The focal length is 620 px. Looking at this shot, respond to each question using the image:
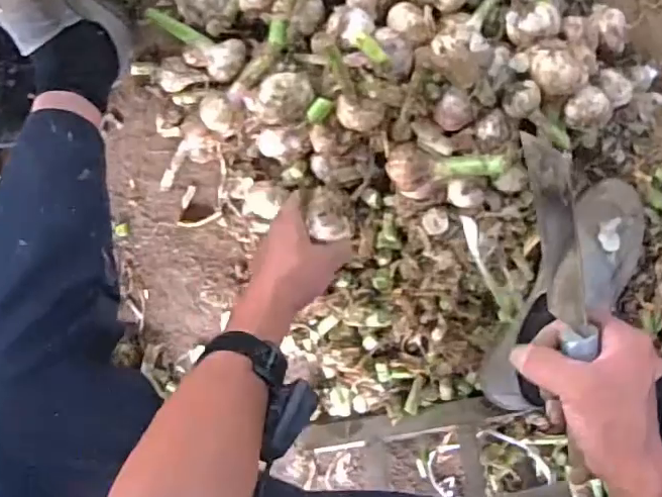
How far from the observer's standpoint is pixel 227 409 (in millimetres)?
394

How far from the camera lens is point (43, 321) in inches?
17.32

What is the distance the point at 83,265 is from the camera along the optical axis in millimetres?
493

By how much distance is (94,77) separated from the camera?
1.979ft

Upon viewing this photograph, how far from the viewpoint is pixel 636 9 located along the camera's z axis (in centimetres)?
61.3

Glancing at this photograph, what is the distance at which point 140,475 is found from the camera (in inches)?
13.27

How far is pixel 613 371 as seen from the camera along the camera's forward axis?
0.351 m

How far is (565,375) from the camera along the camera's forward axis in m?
0.368

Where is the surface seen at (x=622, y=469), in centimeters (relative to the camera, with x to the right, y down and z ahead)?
(17.8, 13.3, 33.3)

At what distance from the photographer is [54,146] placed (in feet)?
1.722
